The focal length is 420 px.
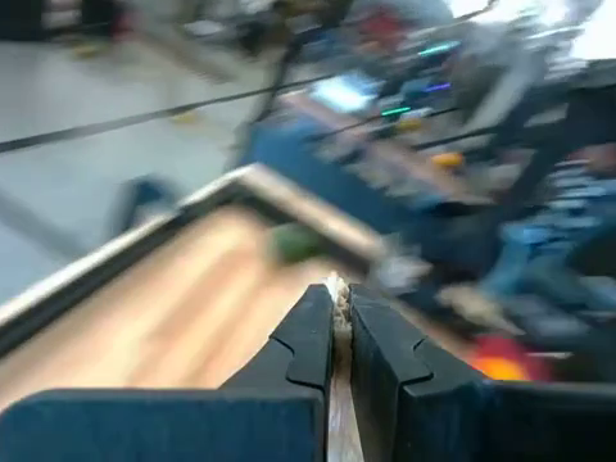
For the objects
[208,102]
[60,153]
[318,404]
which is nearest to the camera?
[318,404]

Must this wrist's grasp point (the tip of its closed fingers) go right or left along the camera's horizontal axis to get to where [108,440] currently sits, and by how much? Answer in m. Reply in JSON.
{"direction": "left", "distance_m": 0.025}

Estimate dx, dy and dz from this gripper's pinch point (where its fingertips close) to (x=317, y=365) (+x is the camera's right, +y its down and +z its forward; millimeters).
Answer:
(-7, 1, -46)

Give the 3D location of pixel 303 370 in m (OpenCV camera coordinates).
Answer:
(-0.001, 0.021, 0.062)

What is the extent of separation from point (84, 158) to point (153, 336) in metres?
2.124

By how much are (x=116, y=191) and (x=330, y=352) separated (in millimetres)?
2233

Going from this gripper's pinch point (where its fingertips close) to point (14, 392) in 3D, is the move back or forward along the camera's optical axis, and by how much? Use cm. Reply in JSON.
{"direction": "forward", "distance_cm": 19.9}

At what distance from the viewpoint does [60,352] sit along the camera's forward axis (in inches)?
13.80

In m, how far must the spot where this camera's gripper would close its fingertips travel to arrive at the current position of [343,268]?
0.580

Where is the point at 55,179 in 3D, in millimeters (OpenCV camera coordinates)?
(-1195, -246, 1936)

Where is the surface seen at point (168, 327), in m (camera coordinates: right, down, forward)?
(-0.145, 0.100, 0.427)

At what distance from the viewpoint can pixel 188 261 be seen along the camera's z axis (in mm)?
526

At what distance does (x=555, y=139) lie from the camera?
51.3 cm

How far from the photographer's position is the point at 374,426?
0.071 m

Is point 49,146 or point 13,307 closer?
point 13,307

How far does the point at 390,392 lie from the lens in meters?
0.062

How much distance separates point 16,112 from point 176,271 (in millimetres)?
2385

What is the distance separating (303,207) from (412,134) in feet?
4.254

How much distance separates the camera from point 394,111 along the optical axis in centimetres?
196.7

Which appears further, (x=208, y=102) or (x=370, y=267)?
(x=208, y=102)

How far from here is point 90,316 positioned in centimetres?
39.2

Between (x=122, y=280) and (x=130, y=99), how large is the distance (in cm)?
307.6

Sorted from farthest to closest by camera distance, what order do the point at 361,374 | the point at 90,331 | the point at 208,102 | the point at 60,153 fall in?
1. the point at 208,102
2. the point at 60,153
3. the point at 90,331
4. the point at 361,374

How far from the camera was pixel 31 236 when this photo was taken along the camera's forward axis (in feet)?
5.176

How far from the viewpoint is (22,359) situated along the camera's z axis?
12.99 inches

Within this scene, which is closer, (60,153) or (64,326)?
(64,326)

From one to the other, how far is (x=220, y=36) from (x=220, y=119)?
8.102 ft
